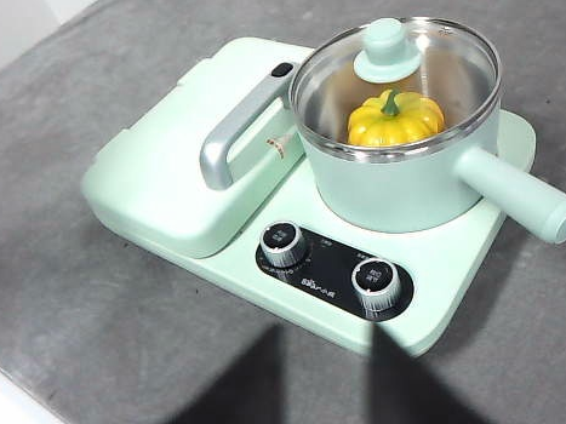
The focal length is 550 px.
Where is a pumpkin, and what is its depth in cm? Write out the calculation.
Location: (396, 120)
Endpoints: (348, 118), (444, 118)
Span in pixels = 444 − 348 = 96 px
Physical span ≈ 7.8 cm
Distance = focal length × physical span ÷ span in pixels = 550 × 7.8 ÷ 96 = 44.7 cm
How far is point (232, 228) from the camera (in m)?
0.450
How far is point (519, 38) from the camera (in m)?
0.639
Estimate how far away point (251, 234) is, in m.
0.456
